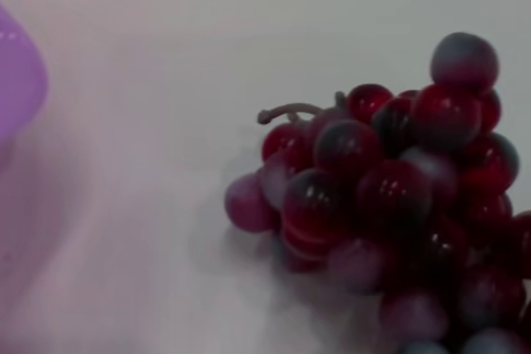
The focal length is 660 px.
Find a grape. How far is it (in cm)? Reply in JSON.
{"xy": [465, 61], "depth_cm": 18.1}
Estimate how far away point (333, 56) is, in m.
0.282
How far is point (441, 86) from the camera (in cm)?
17.9
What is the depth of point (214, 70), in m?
0.267
